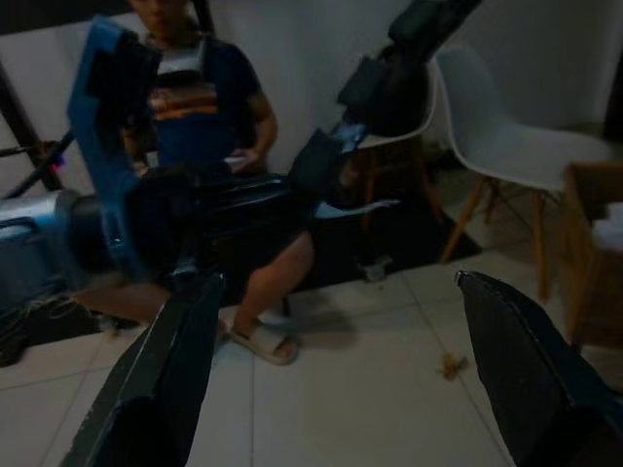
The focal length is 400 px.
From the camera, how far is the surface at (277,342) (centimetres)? 109.6cm
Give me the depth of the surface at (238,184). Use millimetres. 182mm
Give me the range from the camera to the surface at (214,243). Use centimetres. 18.2cm
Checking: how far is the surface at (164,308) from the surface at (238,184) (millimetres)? 105mm
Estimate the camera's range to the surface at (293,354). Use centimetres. 109.5cm
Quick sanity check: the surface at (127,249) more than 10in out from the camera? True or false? false
